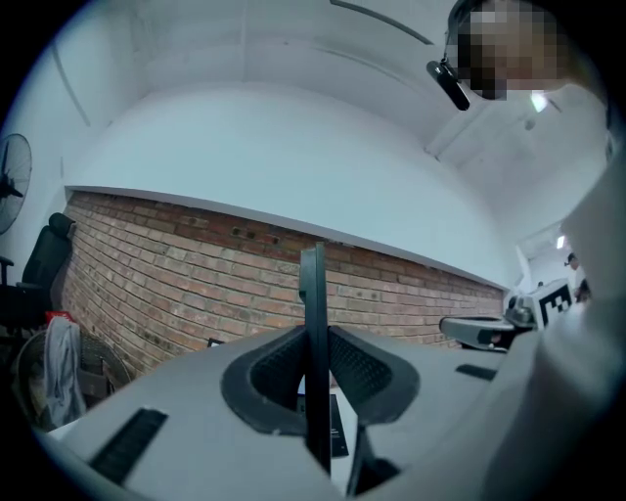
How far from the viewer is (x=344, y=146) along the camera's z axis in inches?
32.87

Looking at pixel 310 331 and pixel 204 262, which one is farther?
pixel 204 262

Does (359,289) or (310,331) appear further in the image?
(359,289)

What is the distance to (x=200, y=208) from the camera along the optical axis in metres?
0.630

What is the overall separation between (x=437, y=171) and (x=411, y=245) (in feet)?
3.908

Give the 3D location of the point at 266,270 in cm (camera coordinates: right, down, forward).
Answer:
(-20.9, 8.6, 62.3)

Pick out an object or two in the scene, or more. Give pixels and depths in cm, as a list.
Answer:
- red brick wall (197, 273): 54.2 cm

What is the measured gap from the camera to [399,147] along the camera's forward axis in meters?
1.067

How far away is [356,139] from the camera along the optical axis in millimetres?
908

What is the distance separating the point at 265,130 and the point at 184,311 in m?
1.051

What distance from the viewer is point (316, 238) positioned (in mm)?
728

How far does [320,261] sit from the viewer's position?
12.2 cm

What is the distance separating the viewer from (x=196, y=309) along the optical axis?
494 mm

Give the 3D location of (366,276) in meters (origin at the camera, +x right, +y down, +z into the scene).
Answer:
(0.266, 0.131, 0.723)

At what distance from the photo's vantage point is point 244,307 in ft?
1.808

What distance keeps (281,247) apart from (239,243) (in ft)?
0.643

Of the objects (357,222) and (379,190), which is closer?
(357,222)

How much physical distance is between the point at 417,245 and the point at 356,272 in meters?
0.371
